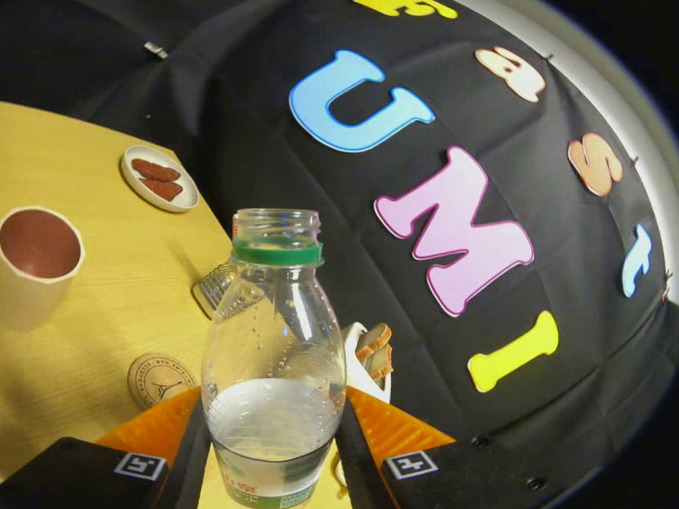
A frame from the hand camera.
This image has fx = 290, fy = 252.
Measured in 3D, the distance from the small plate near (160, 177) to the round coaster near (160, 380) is 0.498 m.
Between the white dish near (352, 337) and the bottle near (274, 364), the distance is 0.340 m.
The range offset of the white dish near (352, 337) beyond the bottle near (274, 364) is 0.323 m.
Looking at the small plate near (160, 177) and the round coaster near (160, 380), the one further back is the small plate.
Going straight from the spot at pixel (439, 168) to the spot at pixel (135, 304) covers 0.650 m.
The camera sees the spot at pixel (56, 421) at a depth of 0.114 m.
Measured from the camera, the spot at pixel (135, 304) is 0.302 m away.
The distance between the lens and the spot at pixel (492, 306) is 0.623 m.
